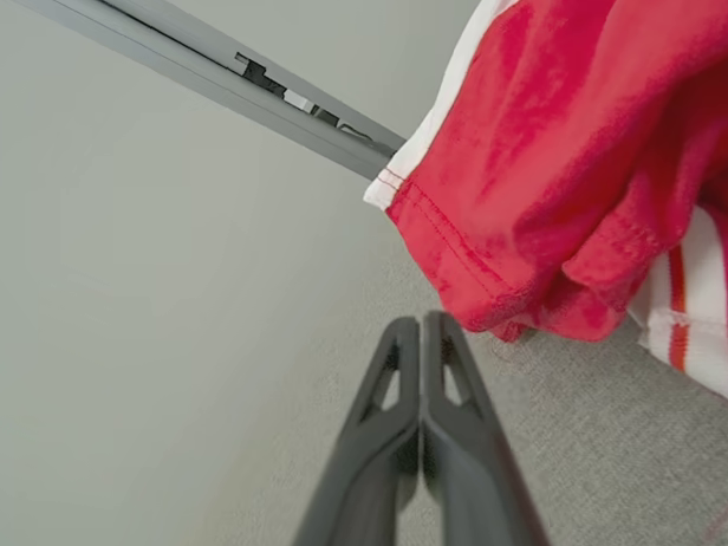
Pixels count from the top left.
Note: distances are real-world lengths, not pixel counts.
Measure the straight-line distance from pixel x=570, y=356 to pixel x=270, y=277.
~44.2 cm
What's the camera's distance to pixel x=236, y=262?
~60.7 cm
Which has the larger depth value, pixel x=565, y=472 or pixel x=270, y=277?
pixel x=270, y=277
Can you tell how far pixel x=570, y=356 is from the camera?
~21.6 cm
Range to pixel x=23, y=221?
~55.4 cm
How far is pixel x=47, y=201 from me, looking through this camera?
~54.5 cm
Need depth of pixel x=725, y=531 from the camera.
~14.3 cm
